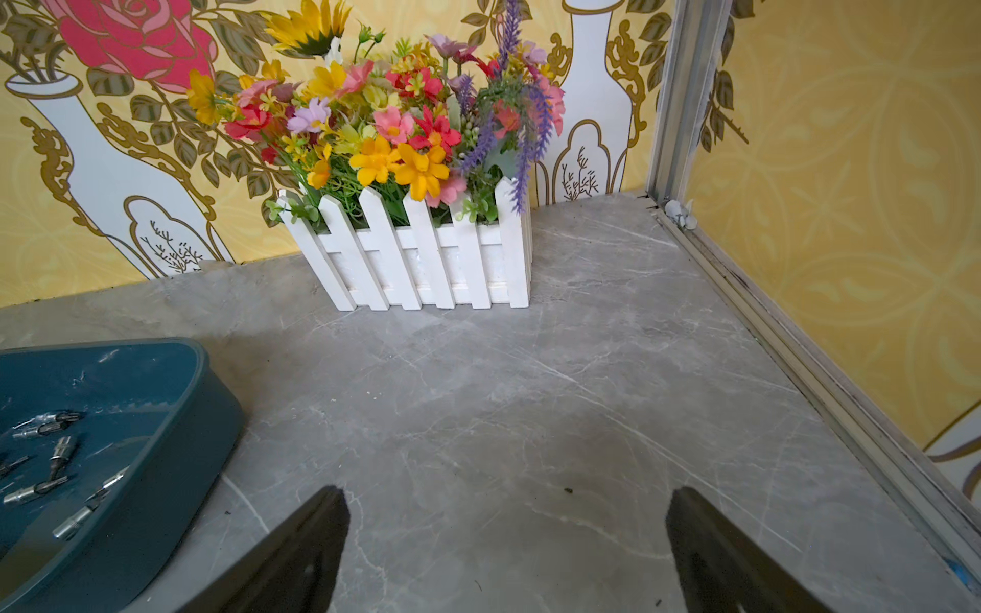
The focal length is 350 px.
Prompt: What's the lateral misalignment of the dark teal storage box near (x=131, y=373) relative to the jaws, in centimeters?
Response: The arm's lateral step to align the jaws with the dark teal storage box is 31.3 centimetres left.

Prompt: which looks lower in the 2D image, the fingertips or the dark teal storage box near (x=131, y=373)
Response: In the 2D image, the fingertips appear lower than the dark teal storage box near (x=131, y=373).

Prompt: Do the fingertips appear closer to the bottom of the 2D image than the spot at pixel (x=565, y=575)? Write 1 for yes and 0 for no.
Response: 0.

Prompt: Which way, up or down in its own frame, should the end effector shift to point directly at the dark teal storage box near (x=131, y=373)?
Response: For pointing at the dark teal storage box near (x=131, y=373), the required vertical shift in the gripper frame is down.

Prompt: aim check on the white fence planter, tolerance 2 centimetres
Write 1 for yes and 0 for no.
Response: 0

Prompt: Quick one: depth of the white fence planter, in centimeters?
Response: The estimated depth of the white fence planter from the camera is 30.9 centimetres.

